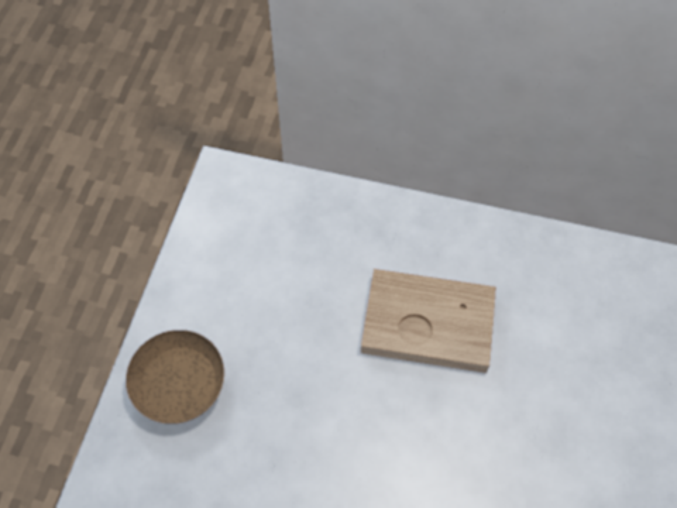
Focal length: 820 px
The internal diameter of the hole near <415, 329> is 0.04 meters.
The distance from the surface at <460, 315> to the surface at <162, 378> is 0.35 meters.
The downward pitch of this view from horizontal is 61 degrees.
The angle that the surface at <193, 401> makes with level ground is 1 degree.
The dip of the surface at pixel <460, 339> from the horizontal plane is 0 degrees.
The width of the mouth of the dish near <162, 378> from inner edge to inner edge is 0.11 meters.
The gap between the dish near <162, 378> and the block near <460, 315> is 0.16 meters.
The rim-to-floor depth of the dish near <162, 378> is 0.02 meters.
